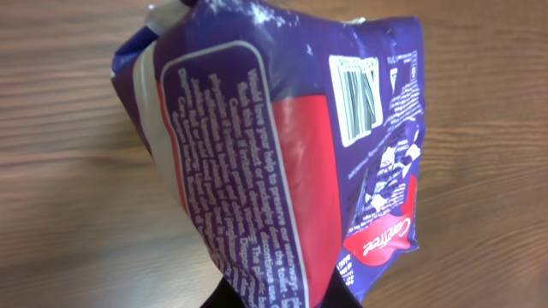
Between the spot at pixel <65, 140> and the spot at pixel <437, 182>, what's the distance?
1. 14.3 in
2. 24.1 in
1. 14.3 in
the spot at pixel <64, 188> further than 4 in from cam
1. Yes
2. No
1. Yes
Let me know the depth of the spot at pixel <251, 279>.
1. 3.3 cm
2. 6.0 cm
2. 6.0 cm
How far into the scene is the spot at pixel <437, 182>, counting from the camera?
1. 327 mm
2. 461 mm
1. 327 mm
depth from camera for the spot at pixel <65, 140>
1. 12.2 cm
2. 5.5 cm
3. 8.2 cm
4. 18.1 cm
4. 18.1 cm
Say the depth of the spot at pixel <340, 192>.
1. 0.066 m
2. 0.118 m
1. 0.066 m
